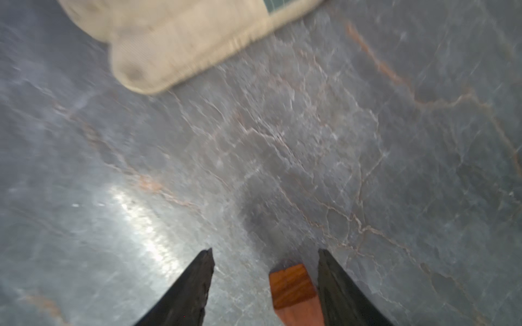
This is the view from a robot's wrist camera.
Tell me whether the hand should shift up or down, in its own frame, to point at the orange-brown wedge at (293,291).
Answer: Move down.
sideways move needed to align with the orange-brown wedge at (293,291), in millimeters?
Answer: Looks like 20 millimeters to the right.
